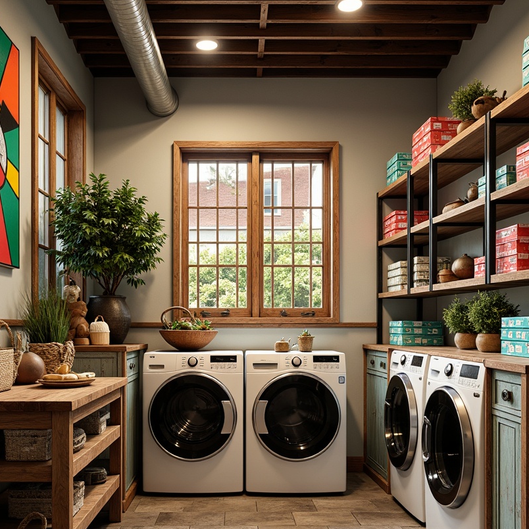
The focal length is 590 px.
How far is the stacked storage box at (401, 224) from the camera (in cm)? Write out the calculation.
Edge pixels: (382, 231), (428, 211)
Physical span ≈ 33.7 cm
Span in the image = √((428 - 382)² + (231 - 211)²) = 50 px
Distance from the camera = focal length · physical span / span in the image = 590 · 33.7 / 50 = 397.7 cm
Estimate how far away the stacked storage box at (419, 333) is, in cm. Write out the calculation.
Edge pixels: (389, 333), (443, 333)
Physical span ≈ 35.0 cm
Span in the image = 443 - 389 = 54 px
Distance from the camera = focal length · physical span / span in the image = 590 · 35.0 / 54 = 382.4 cm
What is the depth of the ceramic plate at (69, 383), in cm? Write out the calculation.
Edge pixels: (36, 382), (94, 381)
Physical span ≈ 24.0 cm
Span in the image = √((94 - 36)² + (382 - 381)²) = 58 px
Distance from the camera = focal length · physical span / span in the image = 590 · 24.0 / 58 = 244.1 cm
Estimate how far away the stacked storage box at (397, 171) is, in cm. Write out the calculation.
Edge pixels: (411, 153), (387, 185)
Physical span ≈ 26.7 cm
Span in the image = √((411 - 387)² + (185 - 153)²) = 40 px
Distance from the camera = focal length · physical span / span in the image = 590 · 26.7 / 40 = 393.8 cm
